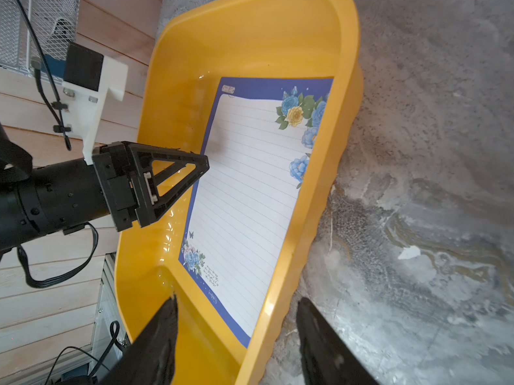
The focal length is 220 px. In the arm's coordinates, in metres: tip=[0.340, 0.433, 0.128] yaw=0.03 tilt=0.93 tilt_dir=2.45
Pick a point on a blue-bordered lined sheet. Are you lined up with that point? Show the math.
Blue-bordered lined sheet: pixel (266, 112)
Going straight down, the gripper lands at: (239, 311)
Offset right in the picture ≈ -0.063 m, after correcting for the viewing angle (in raw pixels, the point is right of the landing spot)
Offset up in the picture ≈ 0.134 m
Picture right, in the arm's axes = (cos(yaw), sin(yaw)) = (cos(0.03), sin(0.03)) = (1.000, 0.030)
Picture up, in the arm's axes = (-sin(yaw), cos(yaw)) = (-0.030, 1.000)
Move = offset right * picture right + offset up * picture up = -0.063 * (1.000, 0.030) + 0.134 * (-0.030, 1.000) = (-0.067, 0.132) m
Target = tip + move = (0.340, 0.433) + (-0.067, 0.132) = (0.273, 0.565) m
Length of the move = sqrt((-0.067)^2 + 0.132^2) = 0.148 m
Lined up (within 0.02 m)? 0.148 >= 0.02, so no
